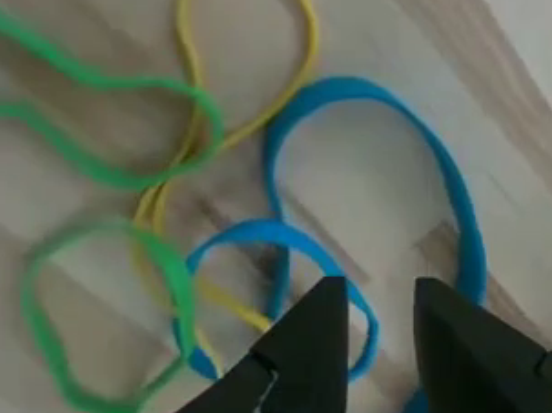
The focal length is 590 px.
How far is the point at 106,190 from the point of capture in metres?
0.155

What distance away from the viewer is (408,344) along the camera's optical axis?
0.612 feet

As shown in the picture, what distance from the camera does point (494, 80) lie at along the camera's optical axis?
0.505ft

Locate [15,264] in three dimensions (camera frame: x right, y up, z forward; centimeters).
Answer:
(-6.7, -1.5, 16.0)

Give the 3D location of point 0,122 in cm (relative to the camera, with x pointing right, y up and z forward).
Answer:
(-6.3, 1.9, 14.5)

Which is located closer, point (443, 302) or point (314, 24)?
point (443, 302)

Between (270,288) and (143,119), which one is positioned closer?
(143,119)

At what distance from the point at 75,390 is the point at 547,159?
0.153 m

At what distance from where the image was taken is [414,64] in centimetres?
15.0

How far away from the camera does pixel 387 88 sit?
0.497ft

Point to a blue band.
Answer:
[469,253]

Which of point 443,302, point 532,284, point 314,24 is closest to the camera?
point 443,302

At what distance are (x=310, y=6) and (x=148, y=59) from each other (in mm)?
40

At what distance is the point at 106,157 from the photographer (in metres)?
0.151

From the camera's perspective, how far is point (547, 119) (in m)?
0.160

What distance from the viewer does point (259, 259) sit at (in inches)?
6.61

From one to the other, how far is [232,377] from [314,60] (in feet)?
0.319
